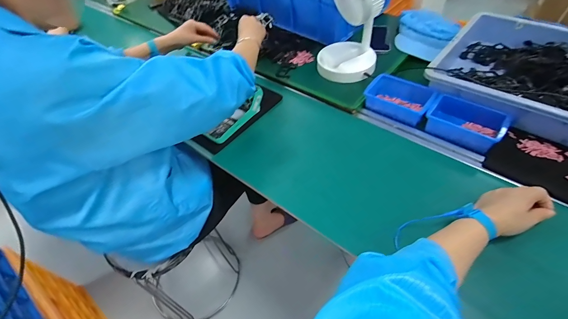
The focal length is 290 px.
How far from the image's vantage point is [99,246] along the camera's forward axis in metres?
0.630

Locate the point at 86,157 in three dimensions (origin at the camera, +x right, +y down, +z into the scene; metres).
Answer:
(-0.336, -0.003, 0.497)

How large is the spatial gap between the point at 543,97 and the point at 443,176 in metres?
0.249

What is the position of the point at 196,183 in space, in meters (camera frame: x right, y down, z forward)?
(-0.220, 0.060, 0.735)

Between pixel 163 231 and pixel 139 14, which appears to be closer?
pixel 163 231

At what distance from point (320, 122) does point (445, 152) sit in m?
0.277

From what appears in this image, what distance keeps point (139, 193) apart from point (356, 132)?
1.606 ft

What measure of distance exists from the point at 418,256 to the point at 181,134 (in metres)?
0.446

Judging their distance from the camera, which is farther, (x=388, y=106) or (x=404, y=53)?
(x=404, y=53)

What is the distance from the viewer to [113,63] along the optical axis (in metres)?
0.463

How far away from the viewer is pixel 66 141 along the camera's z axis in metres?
0.458

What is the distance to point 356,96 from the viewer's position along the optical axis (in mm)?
755

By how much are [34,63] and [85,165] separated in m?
0.175

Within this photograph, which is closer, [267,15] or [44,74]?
[44,74]

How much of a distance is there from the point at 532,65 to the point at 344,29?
0.447m

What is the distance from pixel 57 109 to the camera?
42.4 centimetres

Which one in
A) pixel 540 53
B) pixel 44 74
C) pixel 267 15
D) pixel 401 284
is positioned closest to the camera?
pixel 401 284

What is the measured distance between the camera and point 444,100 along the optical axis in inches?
25.66

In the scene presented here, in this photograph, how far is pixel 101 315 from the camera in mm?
1135

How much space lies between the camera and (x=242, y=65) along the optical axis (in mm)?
597

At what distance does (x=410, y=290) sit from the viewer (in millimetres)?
319

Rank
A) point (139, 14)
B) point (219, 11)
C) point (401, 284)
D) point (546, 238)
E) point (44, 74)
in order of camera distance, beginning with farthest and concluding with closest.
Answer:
point (139, 14) → point (219, 11) → point (546, 238) → point (44, 74) → point (401, 284)

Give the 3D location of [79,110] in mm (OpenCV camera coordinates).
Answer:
(-307, -74, 439)
